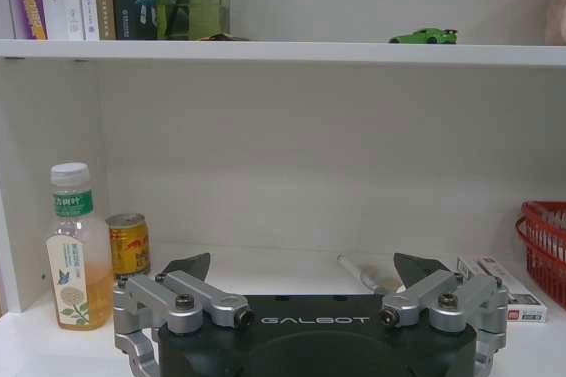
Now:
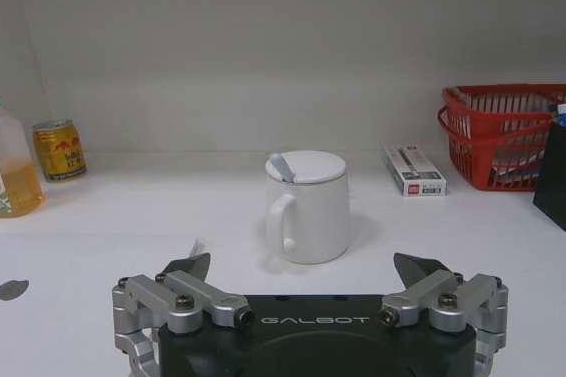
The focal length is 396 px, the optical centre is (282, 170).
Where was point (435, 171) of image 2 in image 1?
[529, 294]
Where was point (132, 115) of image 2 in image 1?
[196, 208]
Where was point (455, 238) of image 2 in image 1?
out of view
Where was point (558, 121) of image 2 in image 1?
out of view
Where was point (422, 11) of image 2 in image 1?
[501, 128]
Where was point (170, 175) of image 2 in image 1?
[242, 279]
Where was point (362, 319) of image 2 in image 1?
on the gripper
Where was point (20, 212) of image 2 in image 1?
[96, 324]
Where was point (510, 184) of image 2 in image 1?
out of view
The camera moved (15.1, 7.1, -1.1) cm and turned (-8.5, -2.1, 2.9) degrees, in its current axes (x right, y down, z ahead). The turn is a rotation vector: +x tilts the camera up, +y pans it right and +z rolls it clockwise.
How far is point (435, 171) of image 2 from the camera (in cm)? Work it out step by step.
Match in image 1: (529, 294)
Lens distortion: small
Without the rotation = (529, 294) rotated by (8.5, 2.1, -2.9) degrees = (546, 221)
Parallax in x = 546 - 435 = 111 px
Pixels from centre = 546 - 282 = 264 px
Depth = (focal length * move right - pixels from centre * move ahead) / parallax = (396 * 15.1 - 264 * (-1.1)) / 111 = (5979.6 - (-290.4)) / 111 = 6270 / 111 = 56.5 cm
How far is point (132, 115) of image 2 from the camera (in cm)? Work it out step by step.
Match in image 1: (196, 208)
Lens distortion: small
Without the rotation = (196, 208) rotated by (8.5, 2.1, -2.9) degrees = (212, 153)
Parallax in x = 212 - 132 = 80 px
Pixels from centre = 212 - 282 = -70 px
Depth = (focal length * move right - pixels from centre * move ahead) / parallax = (396 * 15.1 - (-70) * (-1.1)) / 80 = (5979.6 - 77) / 80 = 5902.6 / 80 = 73.8 cm
